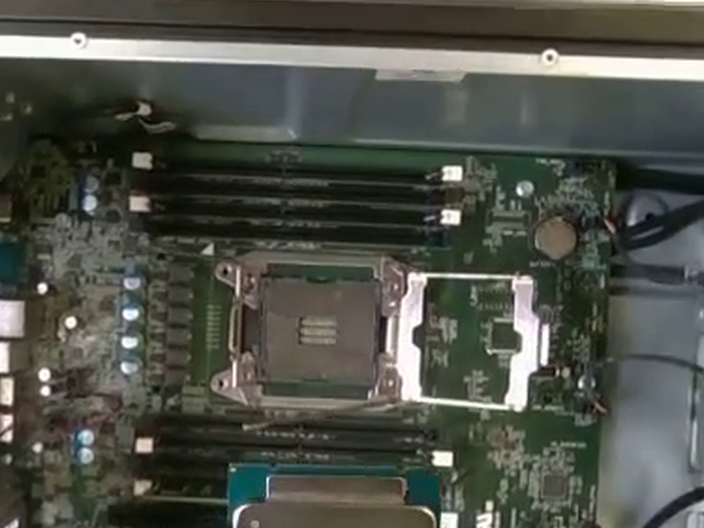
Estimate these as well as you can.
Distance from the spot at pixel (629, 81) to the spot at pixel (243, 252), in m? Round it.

Roughly 0.19 m

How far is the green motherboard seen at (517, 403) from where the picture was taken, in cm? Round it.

Roughly 34 cm

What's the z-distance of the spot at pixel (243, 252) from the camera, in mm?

Roughly 366 mm

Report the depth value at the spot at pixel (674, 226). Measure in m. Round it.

Roughly 0.40 m

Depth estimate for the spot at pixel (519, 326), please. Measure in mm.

Roughly 346 mm

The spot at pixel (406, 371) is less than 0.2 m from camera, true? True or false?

False

